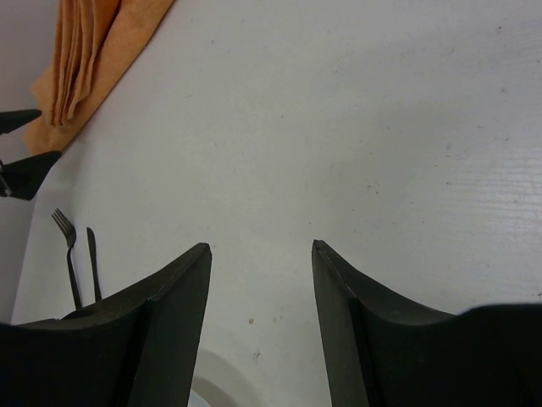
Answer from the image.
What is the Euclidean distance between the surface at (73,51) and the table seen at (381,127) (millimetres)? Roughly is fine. Estimated: 446 mm.
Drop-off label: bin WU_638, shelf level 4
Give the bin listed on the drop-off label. The bin listed is WU_638.
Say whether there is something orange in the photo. Yes, there is something orange in the photo.
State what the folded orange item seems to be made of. It seems to be made of fabric.
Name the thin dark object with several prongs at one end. It is a fork.
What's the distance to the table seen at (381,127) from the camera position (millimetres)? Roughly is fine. 228 mm, roughly.
